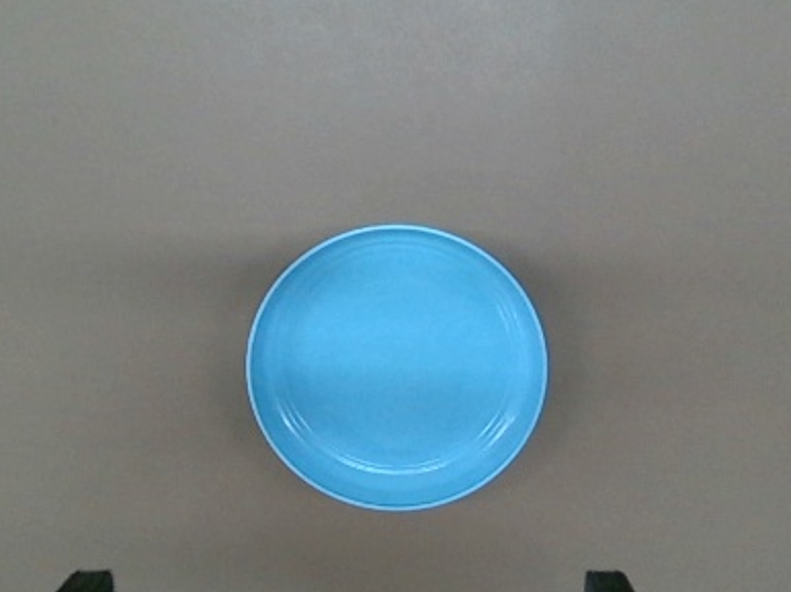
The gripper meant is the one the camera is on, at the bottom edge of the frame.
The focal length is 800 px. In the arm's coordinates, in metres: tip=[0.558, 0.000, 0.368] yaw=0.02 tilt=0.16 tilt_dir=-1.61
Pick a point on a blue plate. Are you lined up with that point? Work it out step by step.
Blue plate: at (396, 367)
Spot straight below the gripper: (390, 243)
Error right in the image ≈ 0.002 m
Error up in the image ≈ -0.086 m
Image right, in the arm's axes = (cos(yaw), sin(yaw)) = (cos(0.02), sin(0.02)) = (1.000, 0.020)
Image up, in the arm's axes = (-sin(yaw), cos(yaw)) = (-0.020, 1.000)
Move = error right · image right + error up · image up = 0.002 · (1.000, 0.020) + (-0.086) · (-0.020, 1.000) = (0.004, -0.086) m
New position = tip + move = (0.558, 0.000) + (0.004, -0.086) = (0.562, -0.086) m
Length of the move = √(0.004² + (-0.086)²) = 0.086 m
Lined up (within 0.02 m)? 0.086 ≥ 0.02, so no
